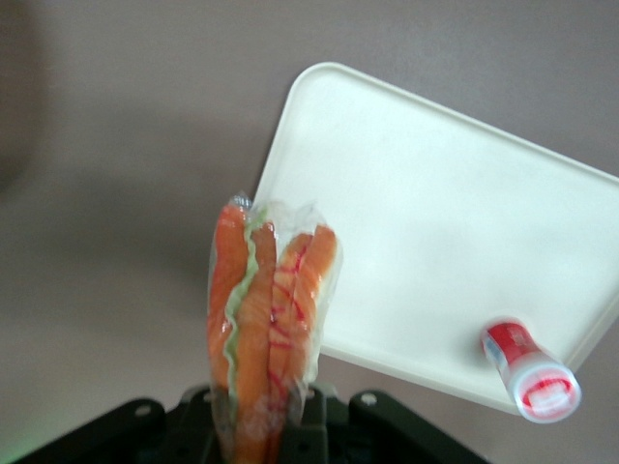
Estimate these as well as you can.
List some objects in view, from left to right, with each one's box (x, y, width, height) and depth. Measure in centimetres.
1. white tray: [256, 63, 363, 351], 36.6 cm
2. red and white bottle: [481, 319, 100, 104], 33.8 cm

